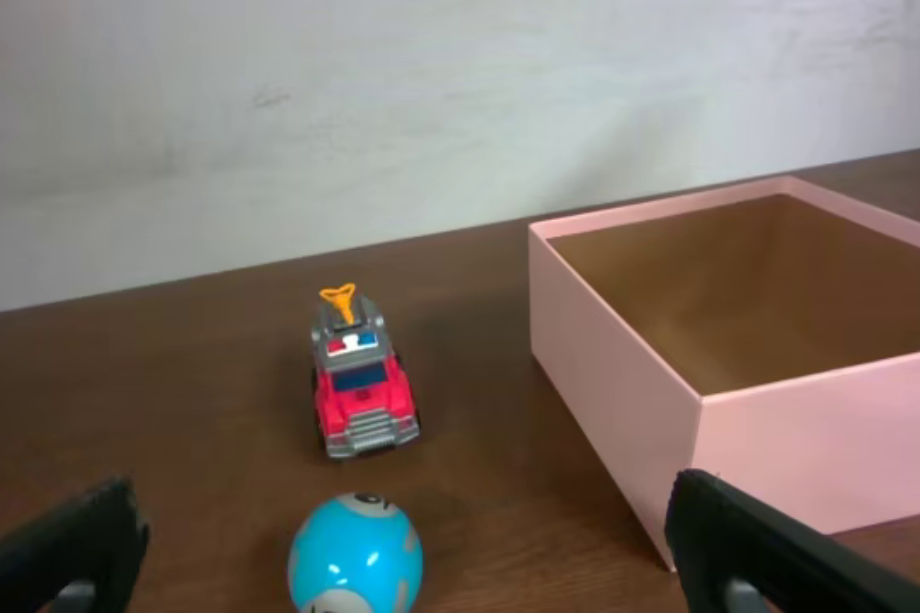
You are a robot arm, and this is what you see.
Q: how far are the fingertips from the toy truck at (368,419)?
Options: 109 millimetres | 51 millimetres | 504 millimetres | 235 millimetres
235 millimetres
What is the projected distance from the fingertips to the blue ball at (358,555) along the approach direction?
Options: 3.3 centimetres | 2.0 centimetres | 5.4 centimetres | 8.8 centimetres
8.8 centimetres
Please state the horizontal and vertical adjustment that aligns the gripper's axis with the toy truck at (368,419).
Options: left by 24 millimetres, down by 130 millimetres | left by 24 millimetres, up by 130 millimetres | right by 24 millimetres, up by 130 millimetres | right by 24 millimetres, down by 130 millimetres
left by 24 millimetres, down by 130 millimetres
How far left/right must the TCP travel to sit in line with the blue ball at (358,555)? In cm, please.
left by 2.0 centimetres
